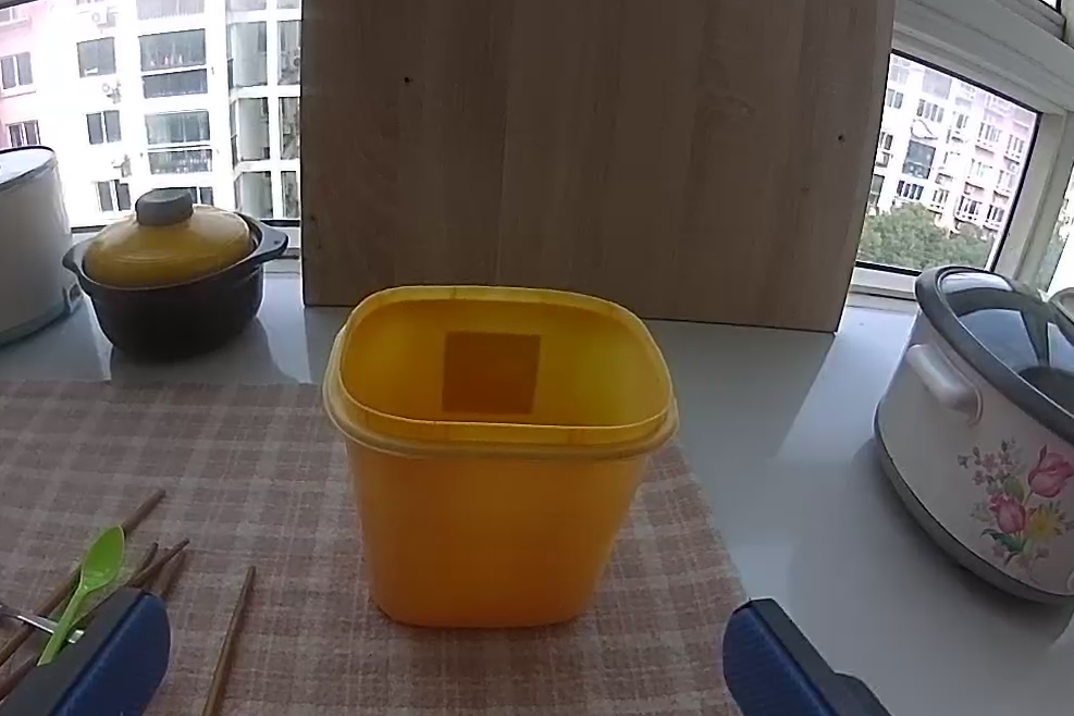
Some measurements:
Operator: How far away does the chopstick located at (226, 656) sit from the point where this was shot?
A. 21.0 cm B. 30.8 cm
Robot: B
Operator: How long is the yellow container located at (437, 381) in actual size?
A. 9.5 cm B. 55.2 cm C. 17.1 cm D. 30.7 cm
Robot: C
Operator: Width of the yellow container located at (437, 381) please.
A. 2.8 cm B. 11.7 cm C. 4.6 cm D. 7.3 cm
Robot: B
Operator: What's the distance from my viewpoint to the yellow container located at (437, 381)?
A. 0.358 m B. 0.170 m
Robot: A
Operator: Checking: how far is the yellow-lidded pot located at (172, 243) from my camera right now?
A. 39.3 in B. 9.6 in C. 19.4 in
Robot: C
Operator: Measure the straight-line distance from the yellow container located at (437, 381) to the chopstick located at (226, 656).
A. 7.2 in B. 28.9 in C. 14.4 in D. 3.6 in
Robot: A
